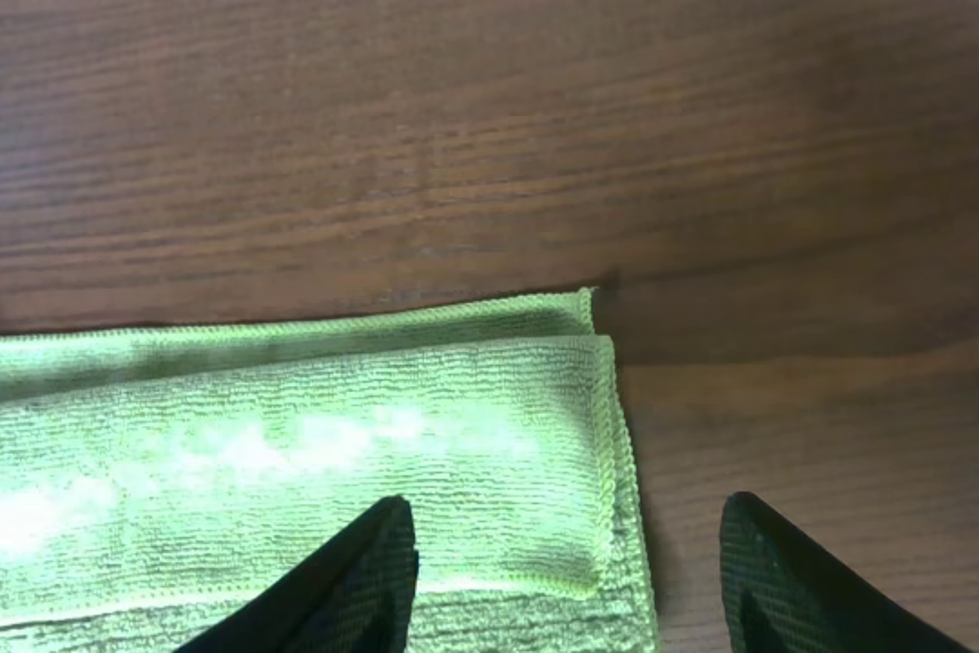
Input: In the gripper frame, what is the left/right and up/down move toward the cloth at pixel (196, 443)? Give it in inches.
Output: 4.2 inches to the left / 1.2 inches down
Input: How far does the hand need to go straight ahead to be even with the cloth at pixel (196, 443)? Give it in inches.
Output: about 2.7 inches
